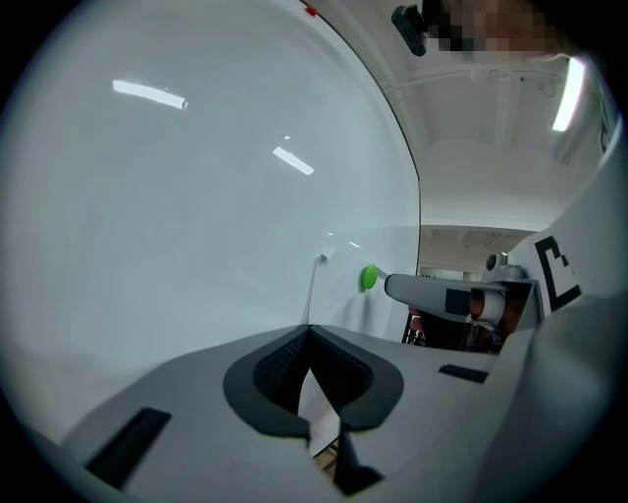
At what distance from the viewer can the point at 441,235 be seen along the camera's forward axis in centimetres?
426.3

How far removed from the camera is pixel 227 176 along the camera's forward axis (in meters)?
0.062

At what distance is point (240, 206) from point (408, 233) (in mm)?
415

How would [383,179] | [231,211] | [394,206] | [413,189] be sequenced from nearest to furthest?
[231,211]
[383,179]
[394,206]
[413,189]

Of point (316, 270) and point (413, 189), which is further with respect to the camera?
point (413, 189)

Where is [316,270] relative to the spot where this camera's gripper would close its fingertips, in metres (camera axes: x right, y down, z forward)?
(-0.006, -0.039, 0.000)

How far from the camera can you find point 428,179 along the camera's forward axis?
2.255m

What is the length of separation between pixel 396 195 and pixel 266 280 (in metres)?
0.298

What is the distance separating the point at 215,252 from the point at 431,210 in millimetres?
3272

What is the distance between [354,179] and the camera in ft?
0.474

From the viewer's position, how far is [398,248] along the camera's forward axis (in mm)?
280

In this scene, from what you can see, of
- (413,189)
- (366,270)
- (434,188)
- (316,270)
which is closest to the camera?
(316,270)

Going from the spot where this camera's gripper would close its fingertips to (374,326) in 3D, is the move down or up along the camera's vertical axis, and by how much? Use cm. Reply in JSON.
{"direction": "down", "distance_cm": 6.8}

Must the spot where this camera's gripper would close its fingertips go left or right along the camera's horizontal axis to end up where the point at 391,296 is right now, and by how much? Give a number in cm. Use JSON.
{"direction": "right", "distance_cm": 6.8}

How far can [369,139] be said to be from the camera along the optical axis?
0.569 feet

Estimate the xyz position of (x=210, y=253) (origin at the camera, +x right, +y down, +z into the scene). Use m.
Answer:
(-0.047, 0.001, 0.060)

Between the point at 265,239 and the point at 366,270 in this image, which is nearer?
the point at 265,239

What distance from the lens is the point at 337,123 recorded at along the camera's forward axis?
120 millimetres

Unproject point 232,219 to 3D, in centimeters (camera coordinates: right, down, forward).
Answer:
(-4.0, -1.6, 6.6)

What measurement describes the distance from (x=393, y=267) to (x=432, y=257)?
6.104 metres

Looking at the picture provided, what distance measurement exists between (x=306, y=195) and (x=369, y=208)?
0.103m

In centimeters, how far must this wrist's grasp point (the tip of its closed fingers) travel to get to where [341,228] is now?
7.9

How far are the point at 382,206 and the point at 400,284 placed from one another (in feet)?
0.417

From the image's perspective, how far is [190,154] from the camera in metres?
0.048

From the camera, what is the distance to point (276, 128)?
7.7cm

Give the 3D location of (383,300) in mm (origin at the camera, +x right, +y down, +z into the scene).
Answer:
(117, 82, 229)

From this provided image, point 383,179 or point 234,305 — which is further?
point 383,179
